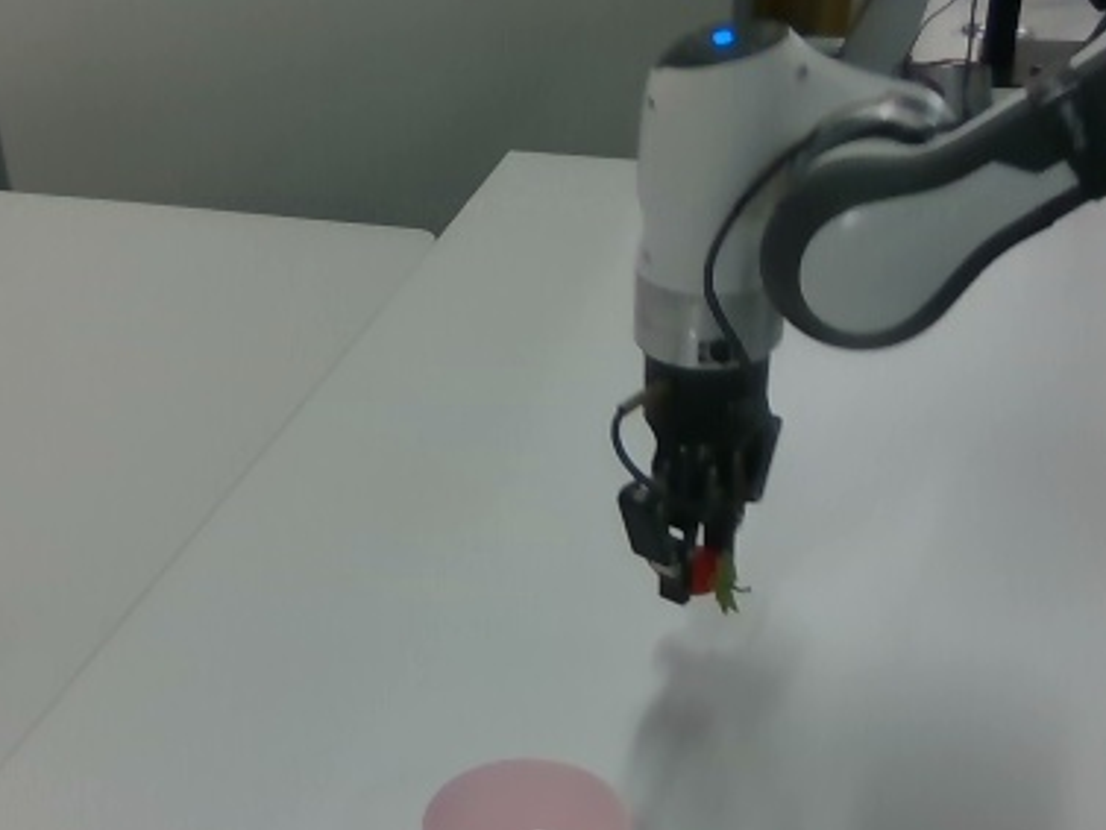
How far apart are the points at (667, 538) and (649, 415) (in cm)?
7.6
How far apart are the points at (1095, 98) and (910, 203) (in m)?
0.092
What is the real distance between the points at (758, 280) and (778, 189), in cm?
5.1
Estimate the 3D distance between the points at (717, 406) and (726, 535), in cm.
13.4
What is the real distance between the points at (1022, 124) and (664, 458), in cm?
30.7
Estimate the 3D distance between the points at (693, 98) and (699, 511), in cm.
26.3
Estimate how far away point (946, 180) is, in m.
0.855
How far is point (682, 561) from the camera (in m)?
1.119
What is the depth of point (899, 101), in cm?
94.2
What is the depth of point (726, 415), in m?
1.050
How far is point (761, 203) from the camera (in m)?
0.968
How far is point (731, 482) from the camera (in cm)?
112.1
